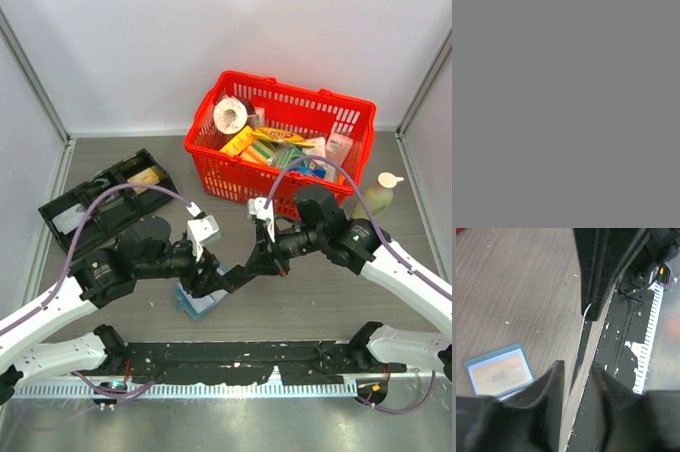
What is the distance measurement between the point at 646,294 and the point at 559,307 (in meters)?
0.23

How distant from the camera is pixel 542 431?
62mm

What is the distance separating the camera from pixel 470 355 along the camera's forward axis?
34.7 centimetres

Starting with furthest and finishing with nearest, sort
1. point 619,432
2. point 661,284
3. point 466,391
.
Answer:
point 661,284 → point 466,391 → point 619,432

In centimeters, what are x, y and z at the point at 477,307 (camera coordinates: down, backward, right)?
(-6.4, -36.7, -17.4)

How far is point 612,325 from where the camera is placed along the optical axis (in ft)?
1.36

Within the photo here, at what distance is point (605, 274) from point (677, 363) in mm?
407

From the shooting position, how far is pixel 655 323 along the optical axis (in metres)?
0.43

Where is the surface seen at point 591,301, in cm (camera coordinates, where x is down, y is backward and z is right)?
(-2.7, -12.8, 1.7)

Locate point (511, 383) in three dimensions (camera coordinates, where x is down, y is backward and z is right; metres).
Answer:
(0.078, -0.338, -0.101)

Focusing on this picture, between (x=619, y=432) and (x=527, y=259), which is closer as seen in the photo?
(x=619, y=432)

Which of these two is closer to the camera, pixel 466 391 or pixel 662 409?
pixel 662 409

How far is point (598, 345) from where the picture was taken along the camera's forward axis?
398 millimetres

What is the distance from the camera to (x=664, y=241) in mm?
330

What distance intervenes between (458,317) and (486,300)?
61mm

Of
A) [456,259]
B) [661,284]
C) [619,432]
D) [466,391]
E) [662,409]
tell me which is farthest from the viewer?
[661,284]

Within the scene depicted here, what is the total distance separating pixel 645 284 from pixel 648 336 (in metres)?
0.13

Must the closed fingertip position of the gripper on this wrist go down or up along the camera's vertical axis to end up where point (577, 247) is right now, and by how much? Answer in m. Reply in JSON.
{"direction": "up", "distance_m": 0.072}

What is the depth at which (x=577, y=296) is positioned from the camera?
16.22 inches

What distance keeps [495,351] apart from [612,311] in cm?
26.4

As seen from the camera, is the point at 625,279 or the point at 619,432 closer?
the point at 619,432

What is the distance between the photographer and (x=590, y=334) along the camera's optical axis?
399mm

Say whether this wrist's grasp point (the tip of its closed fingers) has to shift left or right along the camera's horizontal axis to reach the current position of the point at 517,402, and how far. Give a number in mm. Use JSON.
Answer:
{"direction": "left", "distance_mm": 19}

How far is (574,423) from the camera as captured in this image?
355mm

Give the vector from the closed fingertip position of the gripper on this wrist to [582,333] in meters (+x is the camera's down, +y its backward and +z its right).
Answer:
(-0.034, -0.247, 0.024)

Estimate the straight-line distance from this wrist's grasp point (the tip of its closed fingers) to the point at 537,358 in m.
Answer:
0.23
